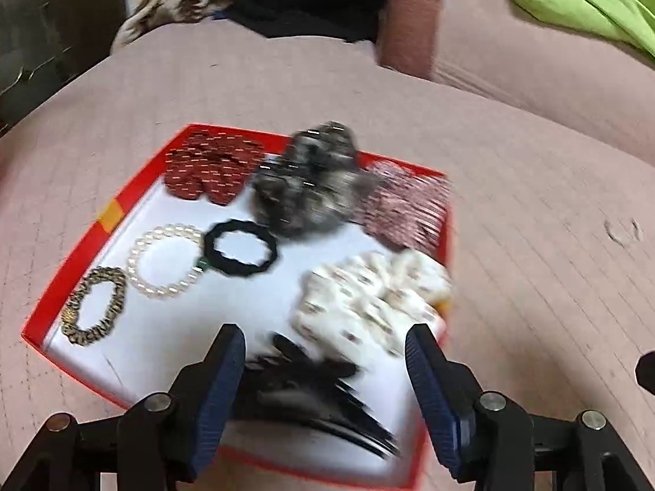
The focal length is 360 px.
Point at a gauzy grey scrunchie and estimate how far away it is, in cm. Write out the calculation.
Position in the image: (308, 187)
Edges: (286, 145), (334, 230)
Size in pixels = √((334 − 286)² + (230 − 145)²) = 98 px
Real size ≈ 7.4 cm
Distance = focal length × real size / size in pixels = 360 × 7.4 / 98 = 27.2 cm
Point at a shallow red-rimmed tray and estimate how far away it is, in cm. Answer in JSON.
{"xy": [119, 211], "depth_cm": 26.6}
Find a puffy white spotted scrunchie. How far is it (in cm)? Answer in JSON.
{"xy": [376, 298], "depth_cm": 21.5}
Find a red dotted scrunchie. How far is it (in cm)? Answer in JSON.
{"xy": [209, 167], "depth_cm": 28.5}
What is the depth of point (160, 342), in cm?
21.1
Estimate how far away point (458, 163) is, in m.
0.373
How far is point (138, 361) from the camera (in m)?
0.200
